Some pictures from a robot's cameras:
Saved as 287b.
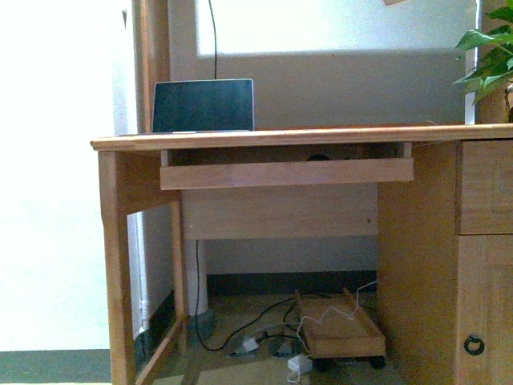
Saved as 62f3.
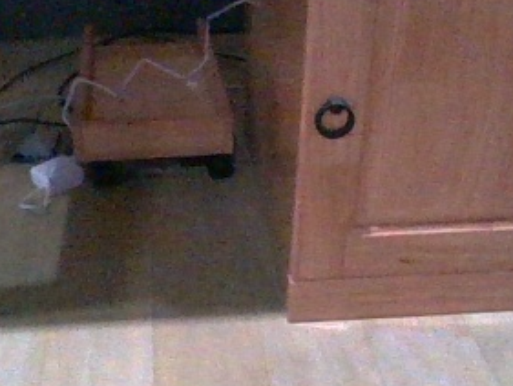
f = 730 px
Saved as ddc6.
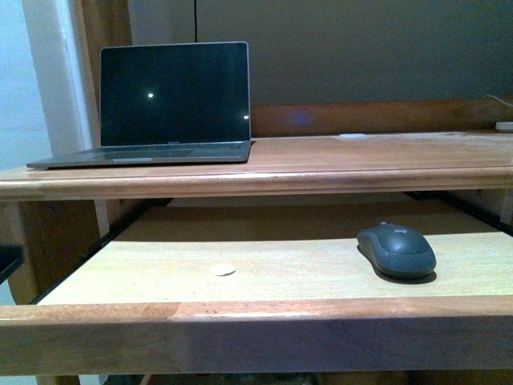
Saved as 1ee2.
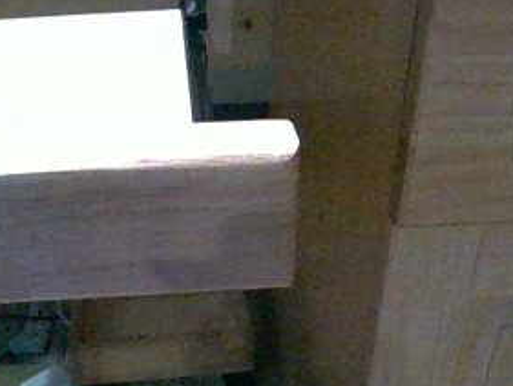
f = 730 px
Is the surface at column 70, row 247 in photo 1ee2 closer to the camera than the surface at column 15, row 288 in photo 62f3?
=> yes
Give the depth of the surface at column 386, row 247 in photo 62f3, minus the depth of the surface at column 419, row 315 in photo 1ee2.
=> 340 millimeters
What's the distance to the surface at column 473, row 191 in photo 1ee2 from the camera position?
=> 450 millimeters
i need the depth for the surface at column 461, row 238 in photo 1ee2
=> 472 millimeters
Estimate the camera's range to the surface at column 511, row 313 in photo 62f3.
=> 951 millimeters
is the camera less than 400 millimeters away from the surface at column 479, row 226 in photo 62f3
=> no
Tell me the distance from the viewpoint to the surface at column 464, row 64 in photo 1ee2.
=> 400 millimeters
